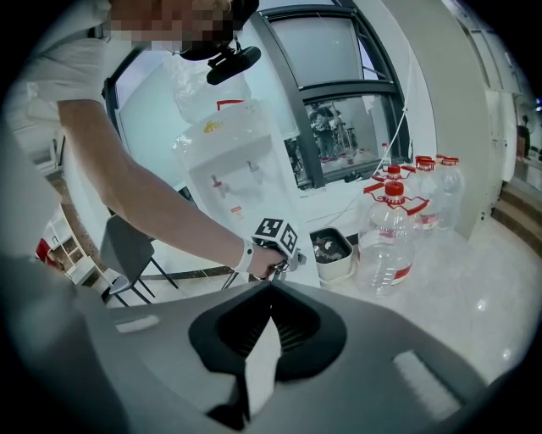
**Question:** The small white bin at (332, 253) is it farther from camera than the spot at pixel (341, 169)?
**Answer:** nope

